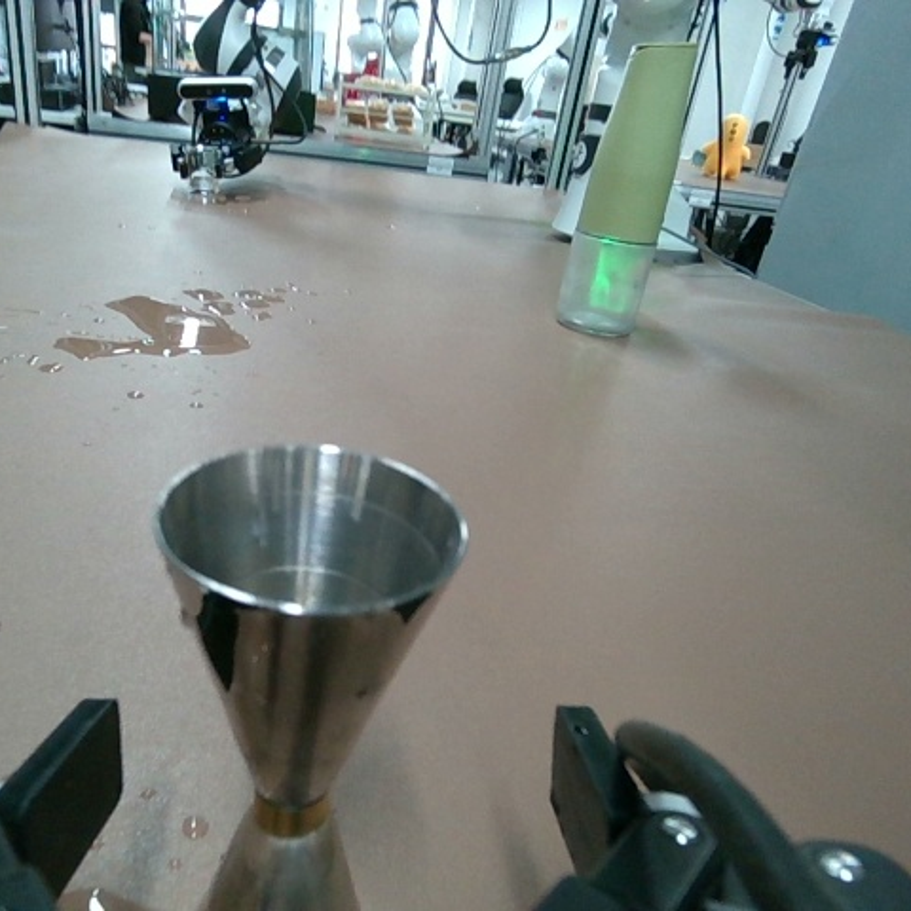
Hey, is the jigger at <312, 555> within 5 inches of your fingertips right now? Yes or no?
Yes.
